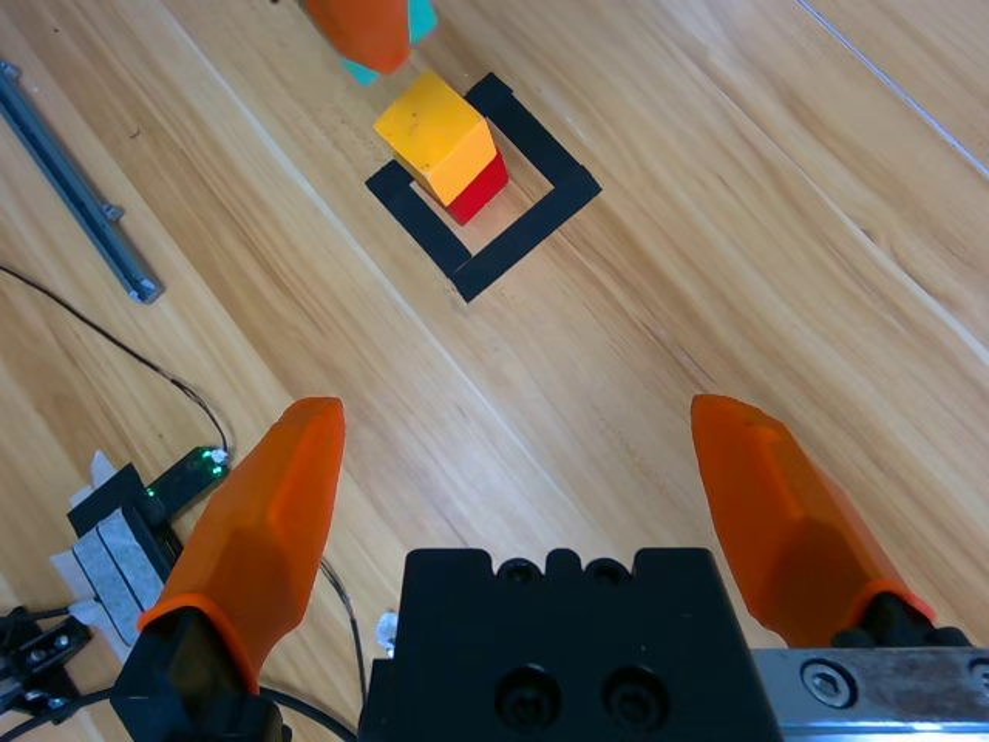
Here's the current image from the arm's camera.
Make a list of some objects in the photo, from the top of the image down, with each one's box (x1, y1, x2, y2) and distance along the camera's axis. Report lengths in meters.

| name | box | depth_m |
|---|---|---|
| metal rail | [0, 60, 164, 303] | 0.384 |
| yellow cube | [374, 71, 496, 206] | 0.286 |
| black square tape outline | [366, 73, 601, 301] | 0.354 |
| red cube | [445, 151, 508, 226] | 0.338 |
| black electronic device | [68, 447, 229, 581] | 0.363 |

